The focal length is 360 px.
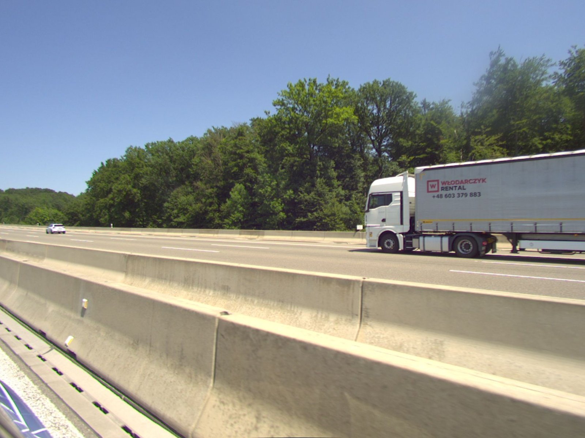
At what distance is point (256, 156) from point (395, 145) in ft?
97.5

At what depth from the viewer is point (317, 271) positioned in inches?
447

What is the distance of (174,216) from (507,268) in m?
72.9

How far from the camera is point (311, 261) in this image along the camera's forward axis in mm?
14388

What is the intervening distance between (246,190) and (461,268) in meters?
59.7

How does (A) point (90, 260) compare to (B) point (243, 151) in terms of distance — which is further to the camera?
(B) point (243, 151)

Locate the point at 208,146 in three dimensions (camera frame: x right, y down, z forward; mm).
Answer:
(-17769, -15110, 77869)

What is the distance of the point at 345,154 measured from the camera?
7015cm

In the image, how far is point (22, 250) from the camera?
14.1m

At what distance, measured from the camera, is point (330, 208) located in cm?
5584

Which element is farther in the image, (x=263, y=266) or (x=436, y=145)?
(x=436, y=145)

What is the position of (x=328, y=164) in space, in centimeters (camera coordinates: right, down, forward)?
(598, -868, 5994)

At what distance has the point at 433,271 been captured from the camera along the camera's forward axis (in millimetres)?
11010

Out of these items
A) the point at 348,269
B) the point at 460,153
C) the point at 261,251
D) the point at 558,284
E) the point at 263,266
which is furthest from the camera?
the point at 460,153

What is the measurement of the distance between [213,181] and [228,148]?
7.07m

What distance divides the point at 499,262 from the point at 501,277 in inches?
175

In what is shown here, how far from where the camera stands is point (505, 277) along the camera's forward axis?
9881 mm

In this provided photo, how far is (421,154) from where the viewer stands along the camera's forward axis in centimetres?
7404

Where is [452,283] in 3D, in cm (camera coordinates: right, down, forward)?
(393, 155, 888)

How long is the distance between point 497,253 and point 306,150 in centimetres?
4368

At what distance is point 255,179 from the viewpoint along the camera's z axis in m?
72.0

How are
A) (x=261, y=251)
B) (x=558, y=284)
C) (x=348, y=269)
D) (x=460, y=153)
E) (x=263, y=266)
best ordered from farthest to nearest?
1. (x=460, y=153)
2. (x=261, y=251)
3. (x=263, y=266)
4. (x=348, y=269)
5. (x=558, y=284)

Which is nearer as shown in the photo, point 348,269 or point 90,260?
point 90,260
